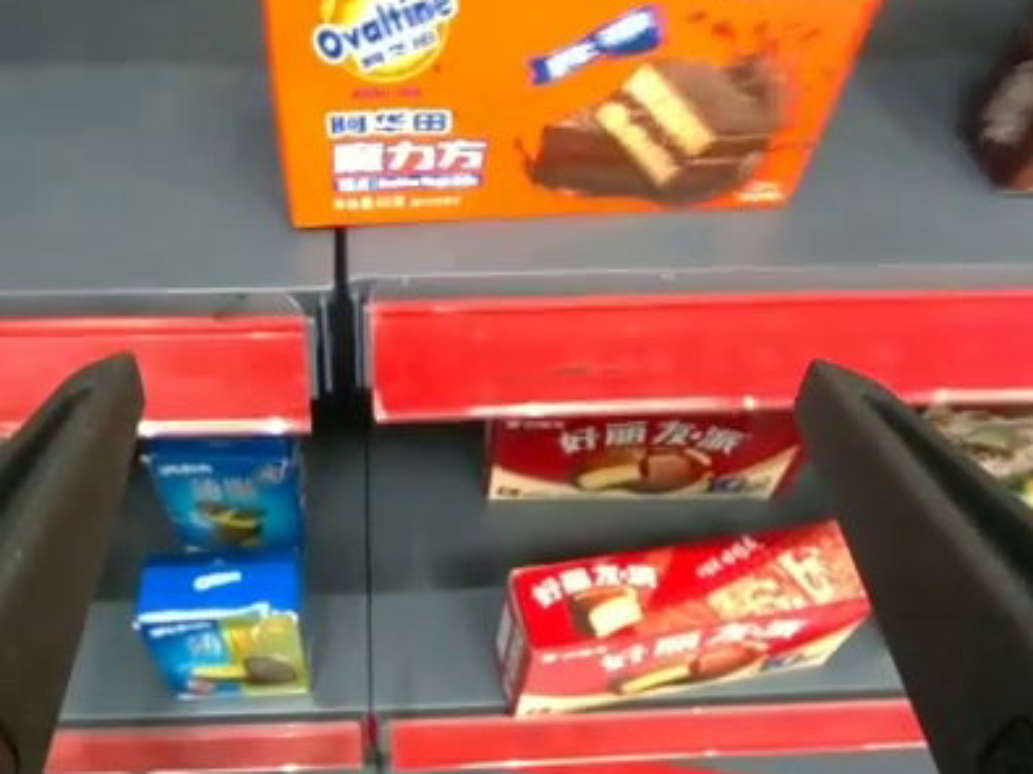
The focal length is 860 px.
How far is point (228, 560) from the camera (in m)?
0.519
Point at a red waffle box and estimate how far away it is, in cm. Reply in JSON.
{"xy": [660, 621], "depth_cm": 52.9}
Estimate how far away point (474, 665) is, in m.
0.610
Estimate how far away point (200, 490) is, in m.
0.577
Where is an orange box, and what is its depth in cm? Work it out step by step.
Pixel: (519, 79)
Opposite edges: (273, 83), (840, 83)
Size in pixels = 840 - 273 = 567 px
Real size ≈ 17.3 cm
Depth = focal length × real size / size in pixels = 860 × 17.3 / 567 = 26.2 cm
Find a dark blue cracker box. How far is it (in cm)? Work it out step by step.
Pixel: (218, 615)
Opposite edges: (137, 627), (299, 622)
Size in pixels = √((299 - 137)² + (627 - 622)²) = 162 px
Real size ≈ 9.4 cm
Depth = focal length × real size / size in pixels = 860 × 9.4 / 162 = 49.9 cm
